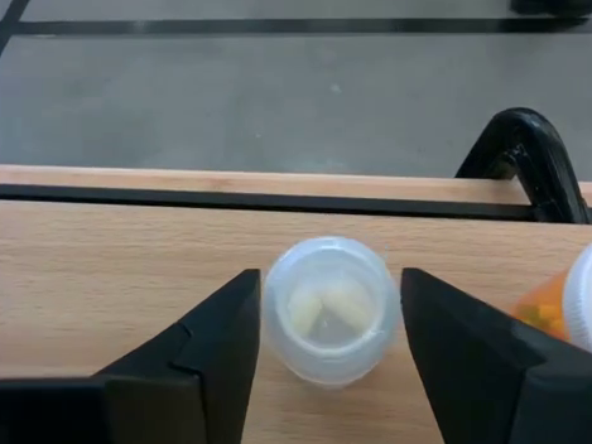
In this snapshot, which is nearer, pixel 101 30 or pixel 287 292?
pixel 287 292

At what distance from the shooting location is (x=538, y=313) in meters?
0.13

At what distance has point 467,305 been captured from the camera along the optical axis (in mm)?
80

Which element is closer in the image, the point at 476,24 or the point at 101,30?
the point at 476,24

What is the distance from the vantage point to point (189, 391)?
2.19 inches

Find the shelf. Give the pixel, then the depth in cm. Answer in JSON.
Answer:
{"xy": [90, 269], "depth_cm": 16.5}

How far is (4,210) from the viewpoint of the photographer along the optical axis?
0.18 m

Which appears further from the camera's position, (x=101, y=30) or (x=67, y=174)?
(x=101, y=30)

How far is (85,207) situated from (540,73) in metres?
1.47

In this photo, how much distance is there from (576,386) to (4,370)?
0.18 m

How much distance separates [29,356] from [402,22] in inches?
60.91

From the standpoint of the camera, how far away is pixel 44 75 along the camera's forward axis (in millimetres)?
1430

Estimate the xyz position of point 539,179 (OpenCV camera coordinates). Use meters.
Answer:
(0.111, -0.019, 0.184)

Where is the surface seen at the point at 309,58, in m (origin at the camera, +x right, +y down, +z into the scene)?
(0.048, -0.551, 1.383)

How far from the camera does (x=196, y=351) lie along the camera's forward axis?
6.5 centimetres

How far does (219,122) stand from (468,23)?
919 mm

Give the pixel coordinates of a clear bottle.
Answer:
(327, 309)

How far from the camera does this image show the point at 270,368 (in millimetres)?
144

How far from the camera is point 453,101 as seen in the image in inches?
49.52
